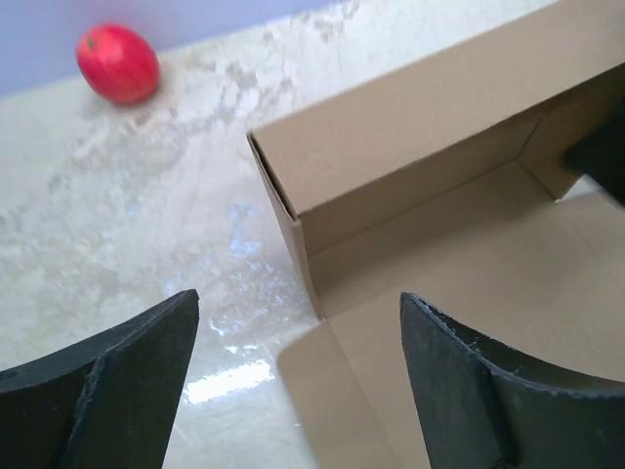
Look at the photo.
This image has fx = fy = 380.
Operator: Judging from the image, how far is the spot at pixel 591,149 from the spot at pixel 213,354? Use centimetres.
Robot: around 33.9 cm
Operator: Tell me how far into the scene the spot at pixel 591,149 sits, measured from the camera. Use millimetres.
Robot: around 271 mm
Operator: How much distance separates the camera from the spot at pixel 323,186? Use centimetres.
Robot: around 18.8 cm
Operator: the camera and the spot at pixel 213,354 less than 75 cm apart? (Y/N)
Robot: Y
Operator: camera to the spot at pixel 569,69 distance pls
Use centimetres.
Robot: around 20.6 cm
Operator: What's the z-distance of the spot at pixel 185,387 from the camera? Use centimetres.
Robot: around 32.5 cm
